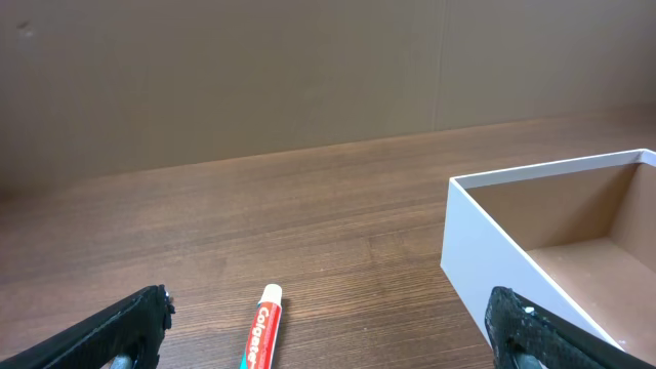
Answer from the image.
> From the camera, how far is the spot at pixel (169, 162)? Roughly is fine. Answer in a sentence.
As far as I can tell, the spot at pixel (169, 162) is 24 inches from the camera.
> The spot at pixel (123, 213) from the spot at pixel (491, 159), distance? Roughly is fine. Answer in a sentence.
The straight-line distance between the spot at pixel (123, 213) and the spot at pixel (491, 159) is 22 inches.
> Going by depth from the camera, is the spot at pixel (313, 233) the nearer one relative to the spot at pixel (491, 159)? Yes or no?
yes
